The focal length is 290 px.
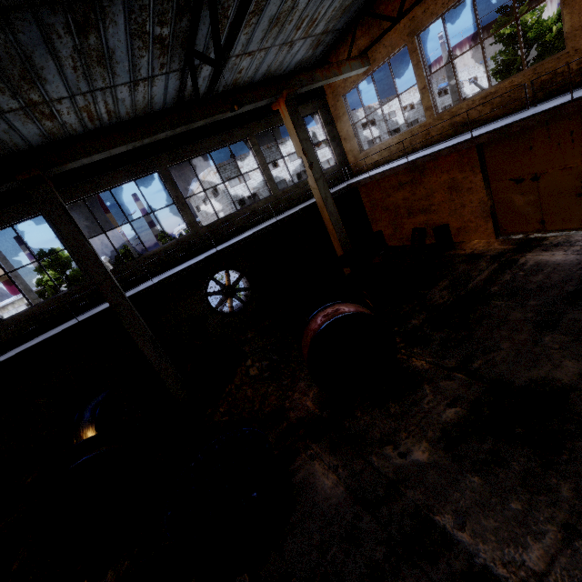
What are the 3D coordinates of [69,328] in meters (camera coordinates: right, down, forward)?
(-6.46, 1.10, 8.48)

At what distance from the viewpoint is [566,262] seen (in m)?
8.01

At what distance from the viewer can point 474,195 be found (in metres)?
10.9

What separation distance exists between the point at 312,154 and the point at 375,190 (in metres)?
5.26

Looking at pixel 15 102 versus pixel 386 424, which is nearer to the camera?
pixel 386 424

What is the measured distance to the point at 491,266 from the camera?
31.0 ft

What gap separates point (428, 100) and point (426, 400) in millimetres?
10464

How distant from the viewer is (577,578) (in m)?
3.09

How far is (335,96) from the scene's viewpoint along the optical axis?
13789 mm

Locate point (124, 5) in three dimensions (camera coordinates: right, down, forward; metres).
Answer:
(-3.53, -6.04, 6.16)

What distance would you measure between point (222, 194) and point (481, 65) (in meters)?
55.4

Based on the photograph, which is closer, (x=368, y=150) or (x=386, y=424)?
(x=386, y=424)

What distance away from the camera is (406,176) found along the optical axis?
1285 cm

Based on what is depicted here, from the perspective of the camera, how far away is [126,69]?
26.5ft

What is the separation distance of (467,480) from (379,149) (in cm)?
1296

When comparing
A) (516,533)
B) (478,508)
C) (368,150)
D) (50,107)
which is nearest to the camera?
(516,533)

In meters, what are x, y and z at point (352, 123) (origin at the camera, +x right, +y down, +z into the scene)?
(2.92, -7.98, 13.84)

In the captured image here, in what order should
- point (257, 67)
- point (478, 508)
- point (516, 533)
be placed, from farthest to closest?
point (257, 67) > point (478, 508) > point (516, 533)

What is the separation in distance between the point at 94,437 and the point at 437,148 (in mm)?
11881

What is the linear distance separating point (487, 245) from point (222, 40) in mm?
11332

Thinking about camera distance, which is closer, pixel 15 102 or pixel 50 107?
pixel 15 102

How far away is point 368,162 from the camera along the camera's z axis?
14148 mm

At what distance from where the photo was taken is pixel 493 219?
10.9m
